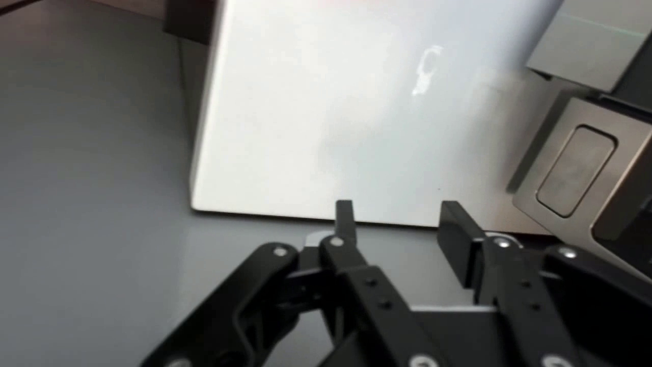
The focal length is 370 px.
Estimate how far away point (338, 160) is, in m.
0.269
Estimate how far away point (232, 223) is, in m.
0.260
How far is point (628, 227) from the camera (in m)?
0.244
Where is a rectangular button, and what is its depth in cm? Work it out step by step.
Pixel: (577, 171)
Edge pixels: (549, 208), (599, 132)
Apparent size = sqrt((599 - 549)^2 + (208 - 132)^2) = 91 px
Real size ≈ 6.4 cm
Distance from the camera = focal length * real size / apparent size = 370 * 6.4 / 91 = 26.0 cm
